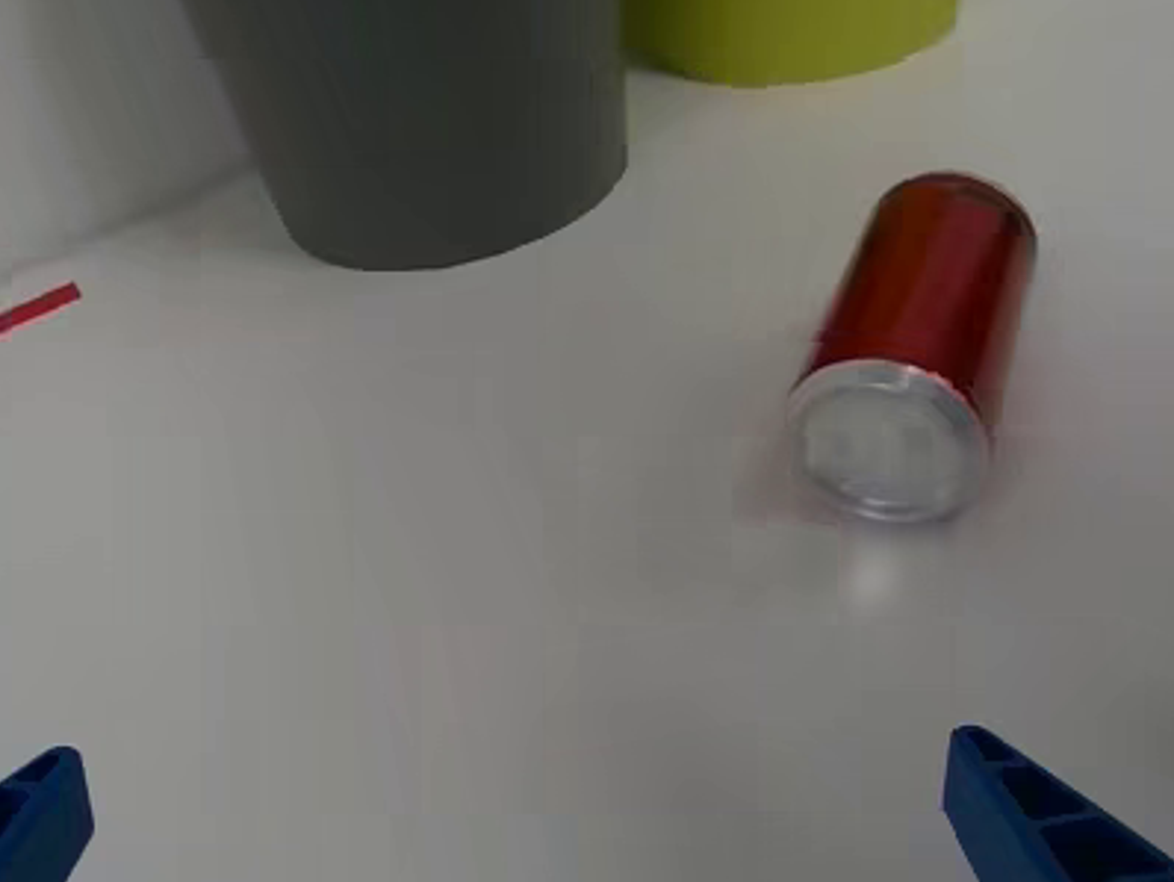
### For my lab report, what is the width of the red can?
Roughly 4.7 centimetres.

